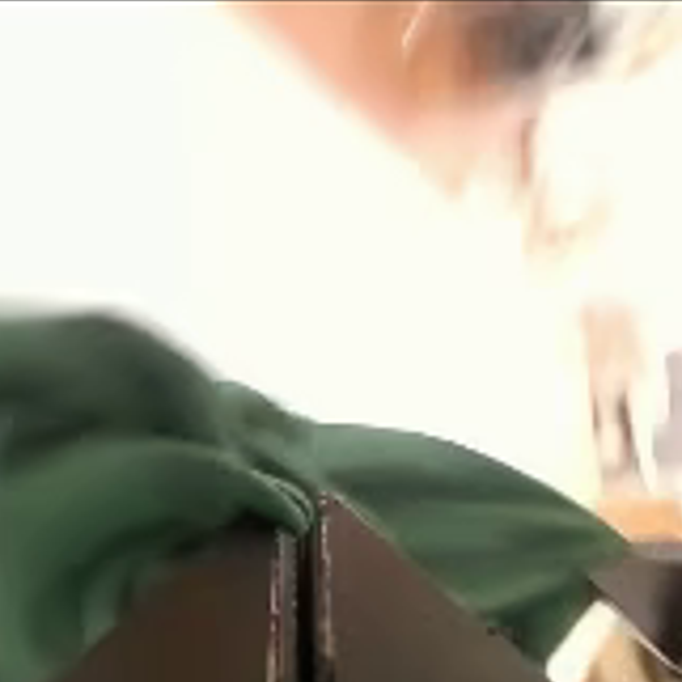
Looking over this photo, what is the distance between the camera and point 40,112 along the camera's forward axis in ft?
1.81

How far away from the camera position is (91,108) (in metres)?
0.60

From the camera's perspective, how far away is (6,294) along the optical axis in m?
0.52

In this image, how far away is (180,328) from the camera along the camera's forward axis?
2.148 feet

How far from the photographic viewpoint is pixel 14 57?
0.53 m

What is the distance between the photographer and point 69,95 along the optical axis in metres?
0.58

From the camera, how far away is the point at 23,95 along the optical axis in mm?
537
